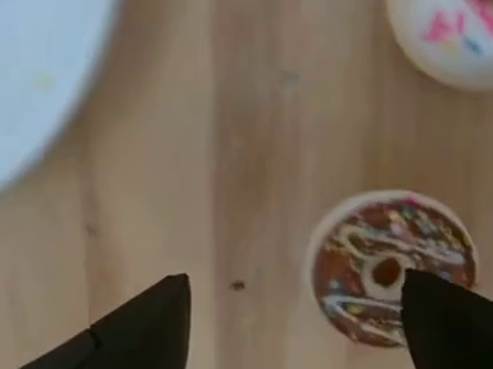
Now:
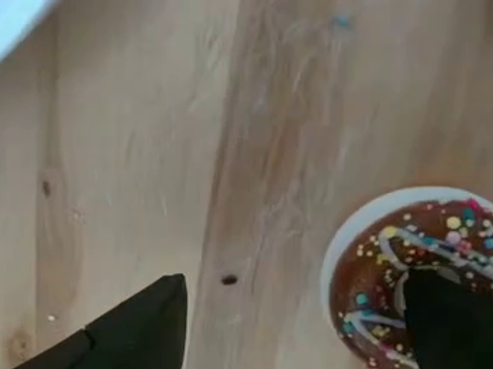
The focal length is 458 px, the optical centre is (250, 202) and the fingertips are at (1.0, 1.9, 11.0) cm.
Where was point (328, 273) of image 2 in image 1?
[310, 269]
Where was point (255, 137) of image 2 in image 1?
[240, 170]
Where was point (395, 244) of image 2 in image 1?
[352, 238]
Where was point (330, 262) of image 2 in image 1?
[310, 260]
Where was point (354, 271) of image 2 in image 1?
[326, 263]
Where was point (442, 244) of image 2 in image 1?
[388, 234]
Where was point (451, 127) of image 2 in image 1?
[386, 143]
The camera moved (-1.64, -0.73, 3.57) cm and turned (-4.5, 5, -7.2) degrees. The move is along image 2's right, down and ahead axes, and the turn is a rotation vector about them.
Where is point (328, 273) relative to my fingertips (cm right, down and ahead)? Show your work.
Same point in image 1: (310, 269)
Lens distortion: small
With the camera's turn undone = (310, 269) rotated by (4.5, -5, 7.2) degrees = (263, 237)
Parallax in x = 263 - 328 = -65 px
Pixels from centre = 263 - 250 = 13 px
Depth = (focal length * move right - pixels from centre * move ahead) / parallax = (458 * (-1.64) - 13 * 3.57) / (-65) = (-751.12 - 46.41) / (-65) = -797.53 / (-65) = 12.3 cm
Right of the camera = (x - centre x) * depth / focal length = (328 - 250) * 12.3 / 458 = 2.1 cm
Down from the camera = (y - centre y) * depth / focal length = (273 - 202) * 12.3 / 458 = 1.9 cm
From the fingertips = (right, down, depth) - fingertips = (2.1, 1.9, 12.3) - (1.0, 1.9, 11.0) = (1.1, 0.0, 1.3) cm
Would closing now pinch that exact spot? maybe
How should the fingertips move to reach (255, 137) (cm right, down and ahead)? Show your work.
Same point in image 1: (240, 170)
Lens distortion: small
With the camera's turn undone = (240, 170) rotated by (4.5, -5, 7.2) degrees = (206, 130)
Parallax in x = 206 - 255 = -49 px
Pixels from centre = 206 - 250 = -44 px
Depth = (focal length * move right - pixels from centre * move ahead) / parallax = (458 * (-1.64) - (-44) * 3.57) / (-49) = (-751.12 - (-157.08)) / (-49) = -594.04 / (-49) = 12.1 cm
Right of the camera = (x - centre x) * depth / focal length = (255 - 250) * 12.1 / 458 = 0.1 cm
Down from the camera = (y - centre y) * depth / focal length = (137 - 202) * 12.1 / 458 = -1.7 cm
From the fingertips = (right, down, depth) - fingertips = (0.1, -1.7, 12.1) - (1.0, 1.9, 11.0) = (-0.9, -3.6, 1.1) cm
Would closing now pinch that exact spot? no
